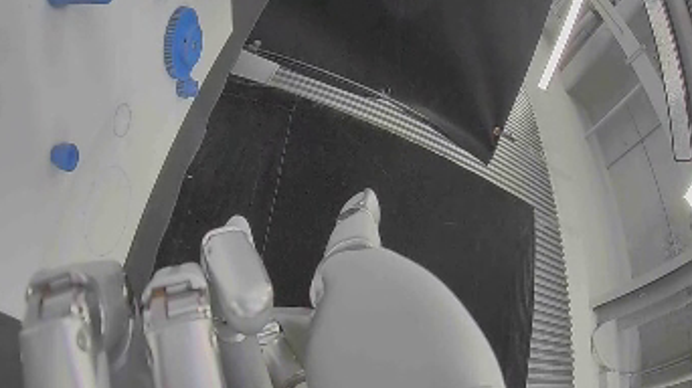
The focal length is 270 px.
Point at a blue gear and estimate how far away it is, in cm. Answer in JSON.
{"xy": [183, 33], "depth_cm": 22.2}
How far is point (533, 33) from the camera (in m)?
0.845
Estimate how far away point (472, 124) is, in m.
1.111
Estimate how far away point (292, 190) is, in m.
0.886
